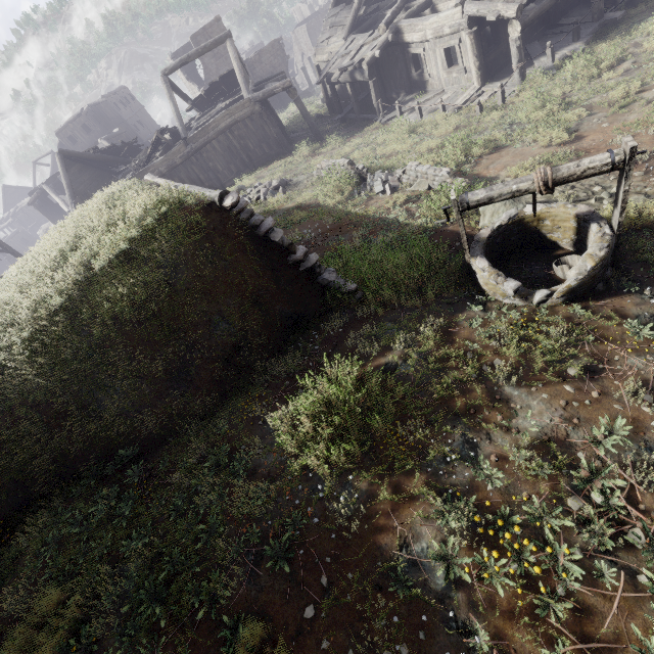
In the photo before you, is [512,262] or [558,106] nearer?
[512,262]

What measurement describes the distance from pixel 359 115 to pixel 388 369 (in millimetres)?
20548

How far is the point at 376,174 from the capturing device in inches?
466

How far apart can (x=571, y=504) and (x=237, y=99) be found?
24544 mm

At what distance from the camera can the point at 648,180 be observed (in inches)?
267

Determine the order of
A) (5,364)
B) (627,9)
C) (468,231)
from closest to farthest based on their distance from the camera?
(5,364) → (468,231) → (627,9)

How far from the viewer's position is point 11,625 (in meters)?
3.85

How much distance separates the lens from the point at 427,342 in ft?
17.4

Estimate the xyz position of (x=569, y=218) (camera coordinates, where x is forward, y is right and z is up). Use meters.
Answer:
(5.49, 4.08, 1.83)

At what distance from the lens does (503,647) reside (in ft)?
8.99

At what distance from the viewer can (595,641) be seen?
2613 mm

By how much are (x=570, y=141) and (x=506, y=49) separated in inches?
388

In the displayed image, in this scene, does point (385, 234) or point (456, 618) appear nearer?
point (456, 618)

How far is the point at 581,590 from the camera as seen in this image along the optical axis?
2.79m

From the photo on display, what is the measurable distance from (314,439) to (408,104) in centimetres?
1988

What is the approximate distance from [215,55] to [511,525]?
47941 millimetres

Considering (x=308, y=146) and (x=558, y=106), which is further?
(x=308, y=146)

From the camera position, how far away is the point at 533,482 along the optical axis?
3.54 metres

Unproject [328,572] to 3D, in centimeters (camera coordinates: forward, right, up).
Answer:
(351, 2, -264)

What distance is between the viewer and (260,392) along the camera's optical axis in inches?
224

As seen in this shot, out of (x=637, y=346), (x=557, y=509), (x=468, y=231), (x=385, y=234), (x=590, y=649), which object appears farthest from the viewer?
(x=385, y=234)

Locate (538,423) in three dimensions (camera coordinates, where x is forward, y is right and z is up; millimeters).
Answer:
(3969, 2561, -1172)

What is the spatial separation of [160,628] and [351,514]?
2.35 m
